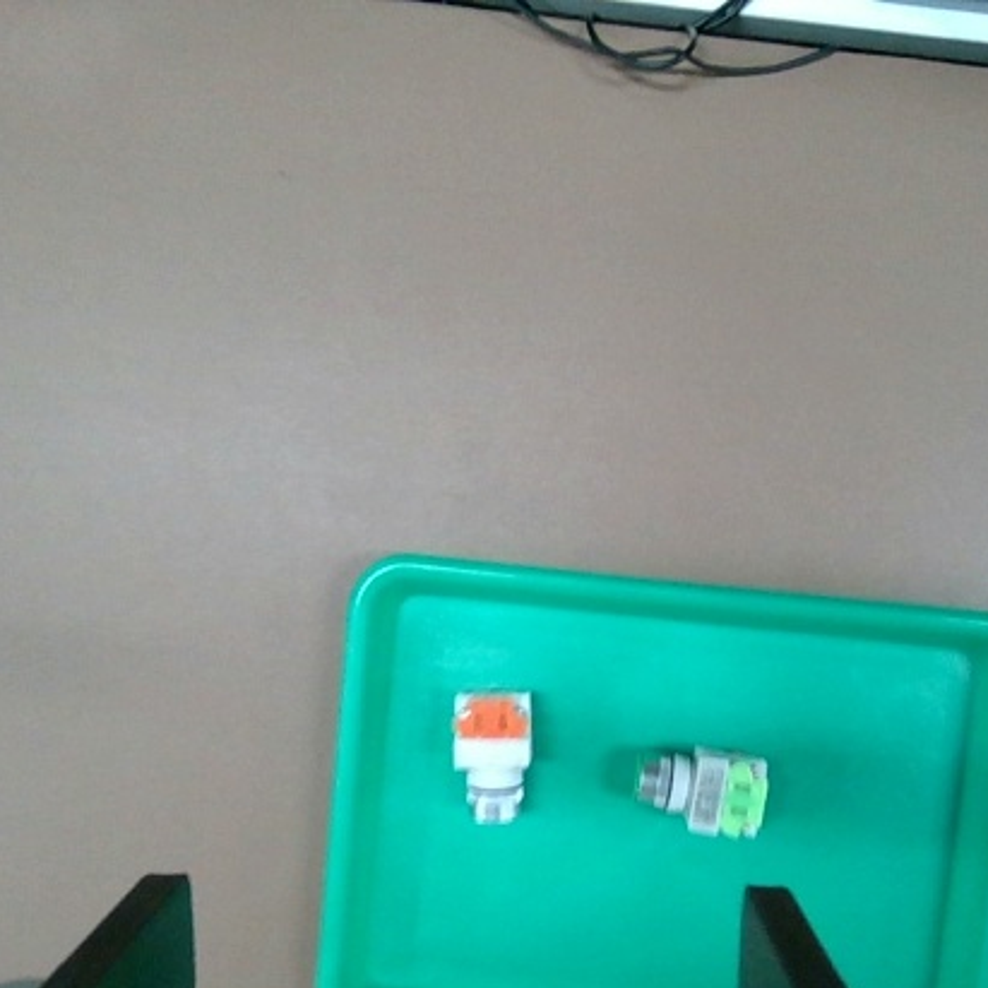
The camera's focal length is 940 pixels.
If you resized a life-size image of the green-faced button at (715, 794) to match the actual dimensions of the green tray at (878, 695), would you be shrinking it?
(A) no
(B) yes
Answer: A
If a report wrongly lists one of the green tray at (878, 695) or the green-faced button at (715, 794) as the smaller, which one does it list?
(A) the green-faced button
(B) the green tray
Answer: B
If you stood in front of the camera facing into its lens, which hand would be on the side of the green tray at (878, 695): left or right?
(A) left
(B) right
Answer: A
